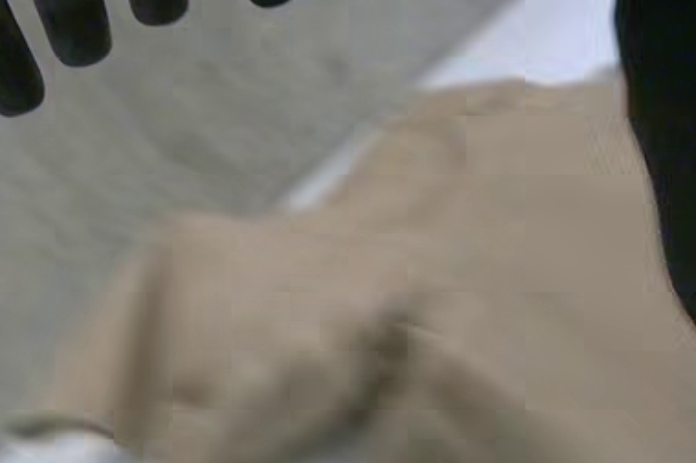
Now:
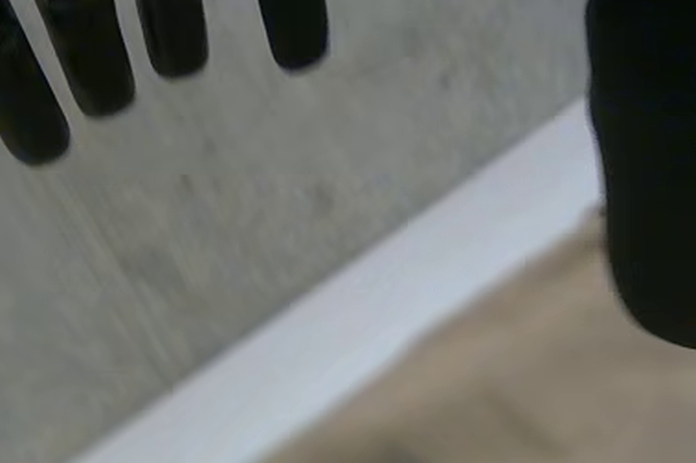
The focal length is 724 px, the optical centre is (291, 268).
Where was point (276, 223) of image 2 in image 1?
[298, 96]
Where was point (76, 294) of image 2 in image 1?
[127, 183]
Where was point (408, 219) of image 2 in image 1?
[423, 77]
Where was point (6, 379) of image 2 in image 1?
[79, 263]
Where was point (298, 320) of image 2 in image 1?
[327, 184]
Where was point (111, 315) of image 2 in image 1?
[160, 197]
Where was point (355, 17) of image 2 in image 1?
out of view
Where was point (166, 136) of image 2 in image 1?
[186, 27]
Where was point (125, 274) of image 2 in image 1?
[167, 160]
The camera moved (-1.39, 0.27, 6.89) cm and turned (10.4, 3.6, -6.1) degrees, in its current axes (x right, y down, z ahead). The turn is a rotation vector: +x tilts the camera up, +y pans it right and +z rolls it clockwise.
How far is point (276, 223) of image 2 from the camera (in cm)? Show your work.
Match in image 1: (298, 96)
Lens distortion: small
With the camera's turn undone = (298, 96) rotated by (-10.4, -3.6, 6.1) degrees = (264, 230)
Parallax in x = 264 − 276 = -12 px
Pixels from centre = 264 − 291 = -27 px
Depth = (focal length × move right − pixels from centre × move ahead) / parallax = (724 × (-1.39) − (-27) × 6.89) / (-12) = (-1006.36 − (-186.03)) / (-12) = -820.33 / (-12) = 68.4 cm
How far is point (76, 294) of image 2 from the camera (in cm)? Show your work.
Match in image 1: (127, 183)
Lens distortion: small
With the camera's turn undone = (127, 183) rotated by (-10.4, -3.6, 6.1) degrees = (83, 295)
Parallax in x = 83 − 76 = 7 px, too small to triangulate
Estimated depth ≈ 59.8 cm
